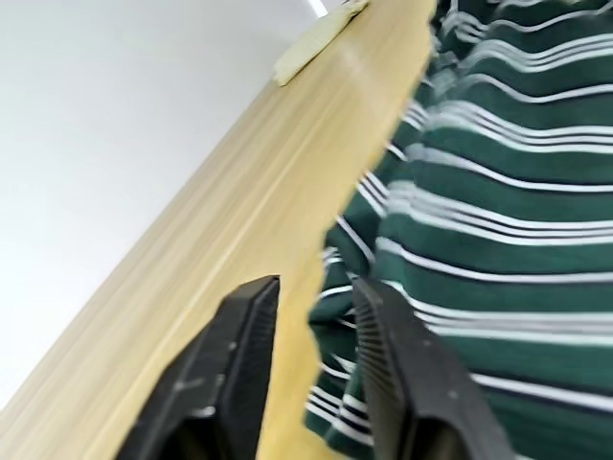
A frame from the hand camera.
Operator: the spot at pixel [46, 251] further from lens than the spot at pixel [165, 216]
True or false?
Robot: false
Operator: What's the depth of the spot at pixel [104, 379] in this frame? Reply in plain English.
Robot: Approximately 291 mm.
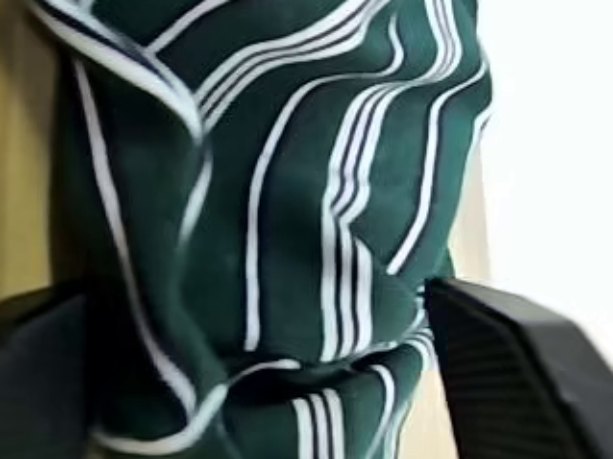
Operator: the spot at pixel [45, 200] further from lens than the spot at pixel [581, 379]
True or false?
Robot: true
Operator: What's the depth of the spot at pixel [590, 164] in this frame? Reply in plain English.
Robot: Approximately 676 mm.
